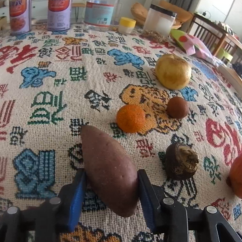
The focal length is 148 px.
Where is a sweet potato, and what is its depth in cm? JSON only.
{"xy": [109, 170], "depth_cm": 10.4}
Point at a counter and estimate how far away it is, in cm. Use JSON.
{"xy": [55, 55], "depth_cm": 23.2}
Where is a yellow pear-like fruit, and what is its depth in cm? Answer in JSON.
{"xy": [173, 71], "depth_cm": 20.1}
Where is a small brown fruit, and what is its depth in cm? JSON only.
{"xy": [178, 107], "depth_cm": 18.1}
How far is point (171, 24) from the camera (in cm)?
32.8
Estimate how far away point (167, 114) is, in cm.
19.7
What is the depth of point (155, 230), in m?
0.06
